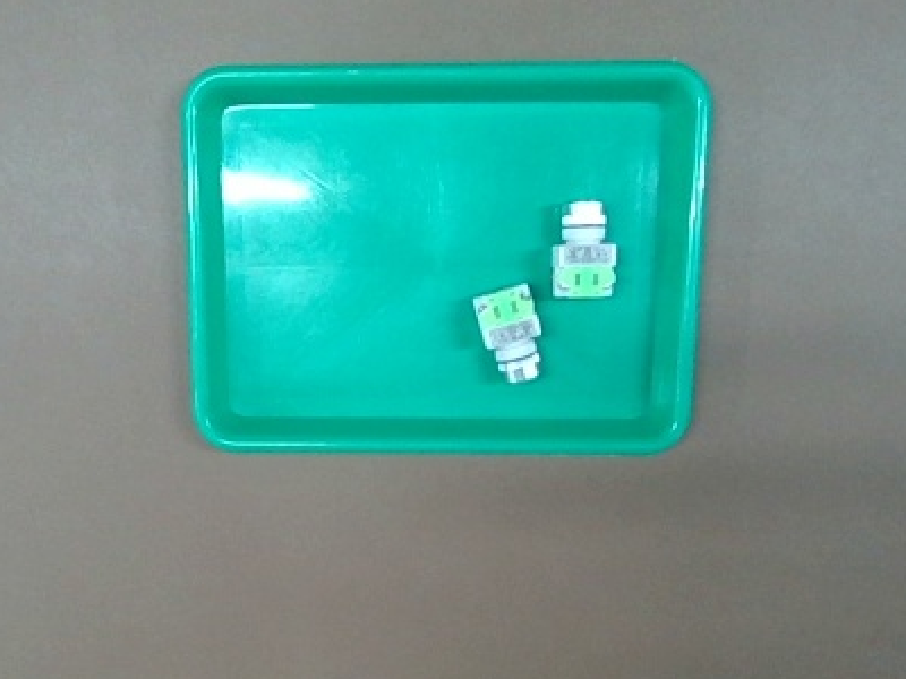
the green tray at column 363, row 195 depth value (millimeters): 594
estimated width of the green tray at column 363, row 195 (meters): 0.34
